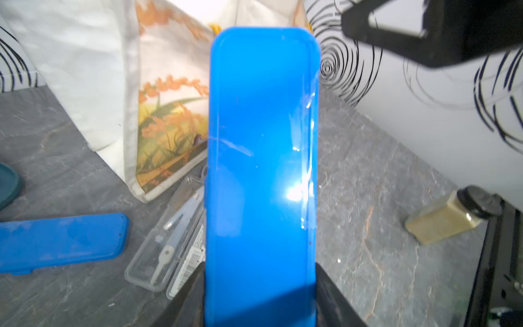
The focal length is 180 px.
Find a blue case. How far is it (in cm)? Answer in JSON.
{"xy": [260, 273], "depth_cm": 7.8}
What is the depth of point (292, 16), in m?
0.28
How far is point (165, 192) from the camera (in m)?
0.28
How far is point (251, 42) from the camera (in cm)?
8.0
